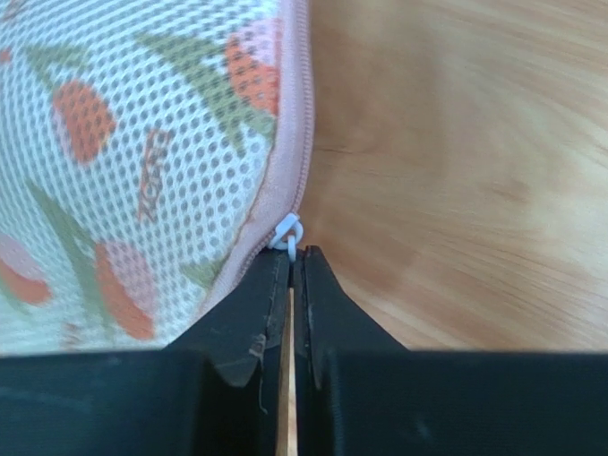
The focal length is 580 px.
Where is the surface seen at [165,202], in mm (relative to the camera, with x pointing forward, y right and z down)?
(133, -32, -6)

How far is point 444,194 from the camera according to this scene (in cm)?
18.9

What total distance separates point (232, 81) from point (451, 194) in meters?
0.092

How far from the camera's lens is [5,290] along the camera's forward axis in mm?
172

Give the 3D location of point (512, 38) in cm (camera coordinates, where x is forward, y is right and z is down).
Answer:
(17.6, 6.5, -5.9)

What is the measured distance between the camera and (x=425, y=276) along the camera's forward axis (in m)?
0.194

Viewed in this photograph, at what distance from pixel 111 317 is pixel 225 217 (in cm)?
4.8

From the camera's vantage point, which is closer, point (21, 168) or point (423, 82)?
point (21, 168)

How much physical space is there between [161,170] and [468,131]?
4.01 inches

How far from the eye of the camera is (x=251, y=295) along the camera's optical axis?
10.7cm

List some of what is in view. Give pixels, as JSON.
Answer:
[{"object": "cream floral mesh laundry bag", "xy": [66, 73]}]

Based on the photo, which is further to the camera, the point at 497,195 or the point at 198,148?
the point at 497,195

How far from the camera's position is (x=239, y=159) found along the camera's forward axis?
0.125 metres

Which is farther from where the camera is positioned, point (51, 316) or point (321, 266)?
point (51, 316)

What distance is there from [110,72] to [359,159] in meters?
0.091

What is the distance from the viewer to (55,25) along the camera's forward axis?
14.6 centimetres

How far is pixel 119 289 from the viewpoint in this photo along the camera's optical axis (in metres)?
0.147

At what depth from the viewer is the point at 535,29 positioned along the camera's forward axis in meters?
0.174
